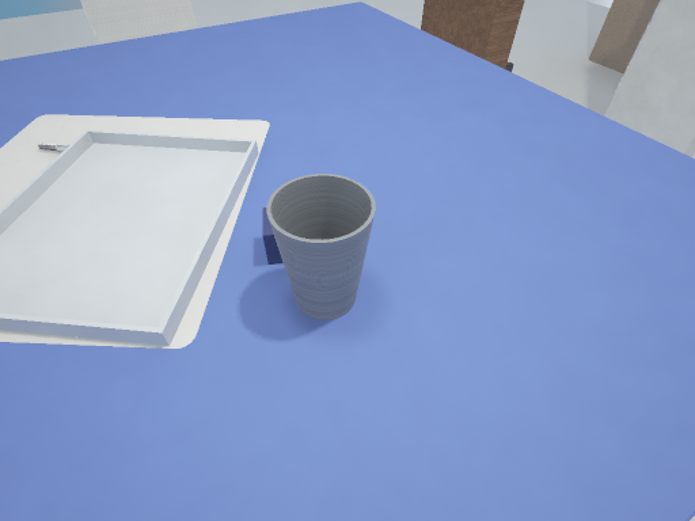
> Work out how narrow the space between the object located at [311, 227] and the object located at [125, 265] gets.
Approximately 9.1 cm.
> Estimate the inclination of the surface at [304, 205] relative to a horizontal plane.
Approximately 83°.
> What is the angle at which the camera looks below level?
Approximately 47°.
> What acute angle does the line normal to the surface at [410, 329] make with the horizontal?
Approximately 90°.
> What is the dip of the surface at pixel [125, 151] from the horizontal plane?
Approximately 3°.
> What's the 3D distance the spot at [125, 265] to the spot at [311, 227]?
Approximately 19.2 cm.
